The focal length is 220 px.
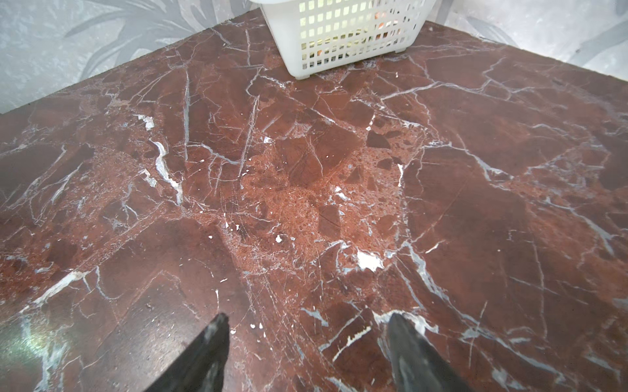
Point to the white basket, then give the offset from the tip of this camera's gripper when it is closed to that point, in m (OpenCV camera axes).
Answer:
(339, 33), offset (0.044, -0.243, 0.184)

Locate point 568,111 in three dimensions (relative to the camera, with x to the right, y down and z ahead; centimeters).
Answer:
(28.5, -8.7, 24.0)

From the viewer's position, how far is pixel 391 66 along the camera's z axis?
1.057 feet

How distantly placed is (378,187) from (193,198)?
190 millimetres

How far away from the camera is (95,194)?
0.826ft

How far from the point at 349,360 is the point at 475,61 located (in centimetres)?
38.1

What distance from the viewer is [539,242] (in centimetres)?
17.3

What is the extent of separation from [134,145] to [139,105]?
3.70 inches

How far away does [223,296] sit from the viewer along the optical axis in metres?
0.177

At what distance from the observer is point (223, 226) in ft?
0.693

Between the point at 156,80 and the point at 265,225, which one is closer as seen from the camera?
the point at 265,225

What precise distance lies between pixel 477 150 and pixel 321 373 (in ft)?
0.783

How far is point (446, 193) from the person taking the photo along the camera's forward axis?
20.4cm

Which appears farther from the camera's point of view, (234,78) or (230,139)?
(234,78)

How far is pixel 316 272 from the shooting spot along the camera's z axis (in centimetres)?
17.9

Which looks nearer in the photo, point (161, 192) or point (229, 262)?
point (229, 262)

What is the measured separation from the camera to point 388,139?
247 mm

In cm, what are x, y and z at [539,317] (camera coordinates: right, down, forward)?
(15.7, 7.5, 14.8)
